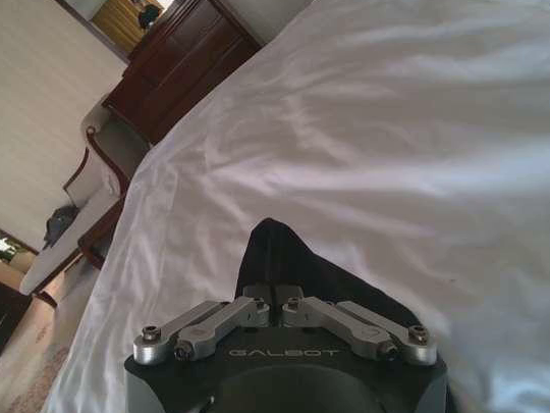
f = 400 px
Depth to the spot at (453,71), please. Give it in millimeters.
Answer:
Approximately 530 mm.
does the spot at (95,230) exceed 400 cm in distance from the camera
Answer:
No.
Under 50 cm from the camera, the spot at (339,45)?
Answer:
No.
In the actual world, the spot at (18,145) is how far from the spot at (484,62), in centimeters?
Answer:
Approximately 403.5 cm.
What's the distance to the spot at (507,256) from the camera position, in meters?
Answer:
Approximately 0.340 m.
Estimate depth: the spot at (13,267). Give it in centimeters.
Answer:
Approximately 477.8 cm.
